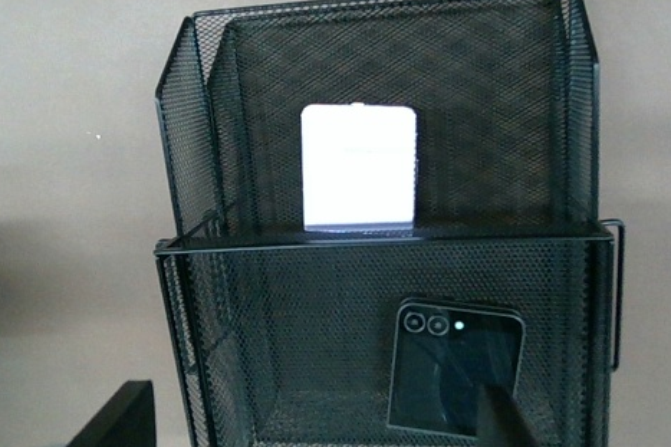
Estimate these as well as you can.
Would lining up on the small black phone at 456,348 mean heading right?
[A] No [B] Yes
B
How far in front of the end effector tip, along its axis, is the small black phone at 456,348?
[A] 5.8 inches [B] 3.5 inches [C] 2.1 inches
A
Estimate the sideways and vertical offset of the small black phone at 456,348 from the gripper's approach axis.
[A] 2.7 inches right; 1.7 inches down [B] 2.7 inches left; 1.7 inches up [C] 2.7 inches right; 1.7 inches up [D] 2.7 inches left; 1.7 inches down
A
